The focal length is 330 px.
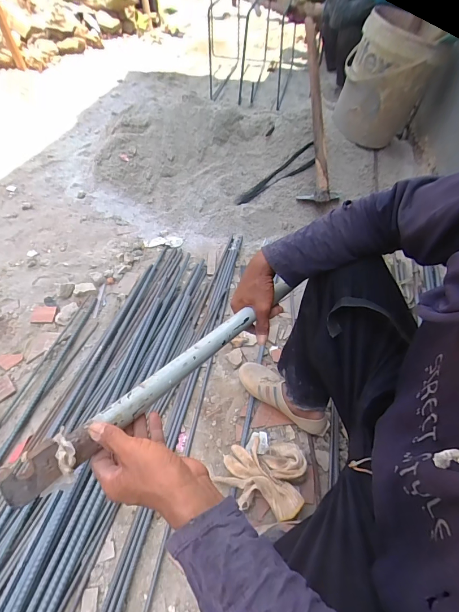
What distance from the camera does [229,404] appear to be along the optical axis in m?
0.844

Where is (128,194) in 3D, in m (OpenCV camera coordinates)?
(-0.435, -0.479, 1.407)

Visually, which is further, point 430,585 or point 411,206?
point 411,206

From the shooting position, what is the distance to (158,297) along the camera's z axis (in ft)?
3.446

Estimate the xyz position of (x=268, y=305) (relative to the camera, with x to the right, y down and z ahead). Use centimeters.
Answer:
(6.2, 0.0, 52.6)

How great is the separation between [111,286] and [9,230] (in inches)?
21.67

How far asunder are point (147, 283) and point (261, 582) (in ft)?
3.175

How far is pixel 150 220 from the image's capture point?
1.360m

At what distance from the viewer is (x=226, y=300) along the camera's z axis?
108.5cm

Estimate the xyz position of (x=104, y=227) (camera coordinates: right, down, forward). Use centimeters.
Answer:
(-50.6, -31.9, 132.0)

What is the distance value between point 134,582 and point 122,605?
35mm

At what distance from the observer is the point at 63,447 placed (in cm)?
31.9

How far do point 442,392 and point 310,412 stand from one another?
46.9 cm

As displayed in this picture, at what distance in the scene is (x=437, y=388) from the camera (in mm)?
304

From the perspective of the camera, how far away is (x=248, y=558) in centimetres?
26.5

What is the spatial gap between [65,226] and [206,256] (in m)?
0.577

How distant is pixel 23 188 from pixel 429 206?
171.5 centimetres

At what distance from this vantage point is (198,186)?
139.1 cm

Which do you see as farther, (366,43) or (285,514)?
(366,43)

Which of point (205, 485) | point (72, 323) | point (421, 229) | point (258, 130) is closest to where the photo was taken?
point (205, 485)

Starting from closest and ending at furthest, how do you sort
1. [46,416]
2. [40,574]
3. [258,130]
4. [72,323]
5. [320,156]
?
[40,574] → [46,416] → [72,323] → [320,156] → [258,130]

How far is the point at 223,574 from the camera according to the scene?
0.254 meters

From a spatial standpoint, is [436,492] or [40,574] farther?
[40,574]
